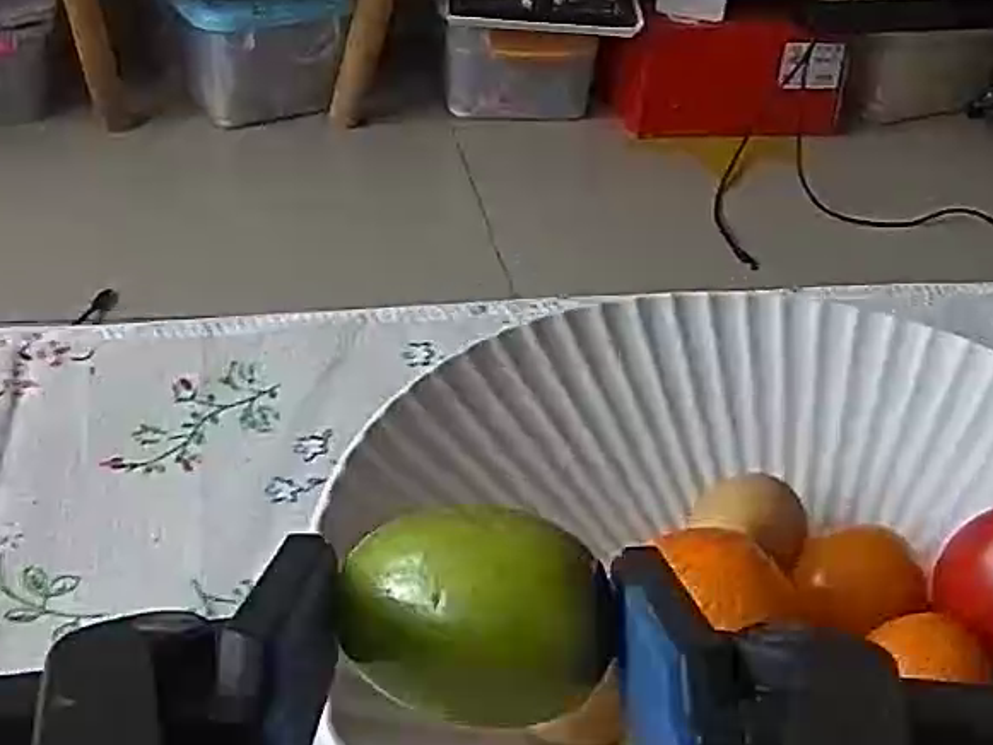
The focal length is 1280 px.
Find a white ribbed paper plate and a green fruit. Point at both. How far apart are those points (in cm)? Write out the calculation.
White ribbed paper plate: at (590, 417), depth: about 29.4 cm
Green fruit: at (475, 617), depth: about 14.1 cm
Difference across the image: about 2.8 cm
Depth difference = 29.4 - 14.1 = 15.3 cm
Distance = sqrt(difference across the image^2 + depth difference^2) = sqrt(2.8^2 + 15.3^2) = 15.6 cm
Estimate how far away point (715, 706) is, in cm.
10.8
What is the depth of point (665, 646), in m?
0.12
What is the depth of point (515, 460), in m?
0.28
